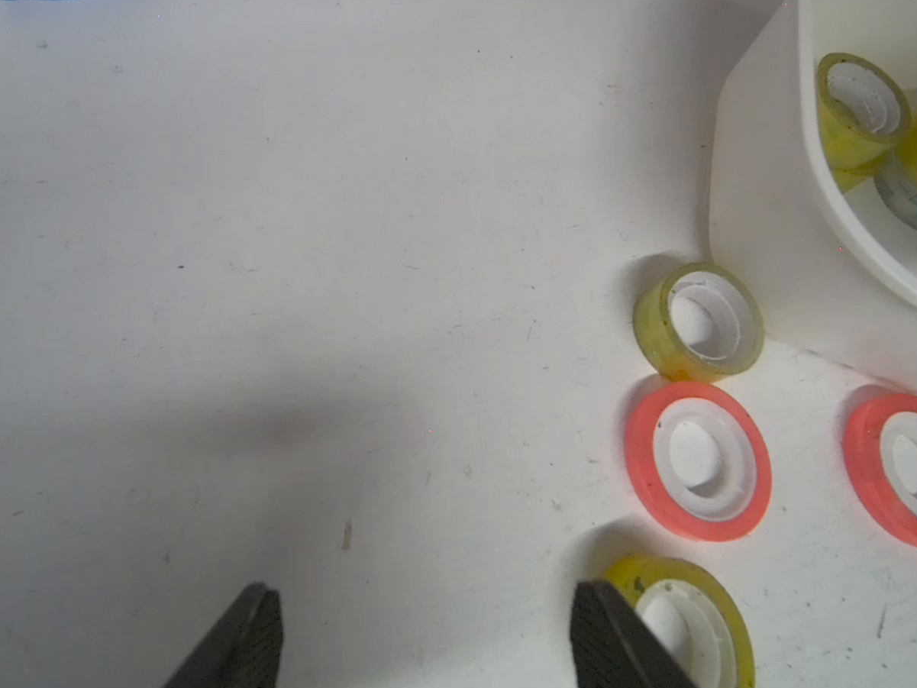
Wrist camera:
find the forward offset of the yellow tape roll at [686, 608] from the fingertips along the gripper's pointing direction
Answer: Close to 4.2 cm.
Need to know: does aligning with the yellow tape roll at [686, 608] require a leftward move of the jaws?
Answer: No.
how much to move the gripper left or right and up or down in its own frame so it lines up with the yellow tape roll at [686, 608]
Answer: Go 8.0 cm right and 6.3 cm down.
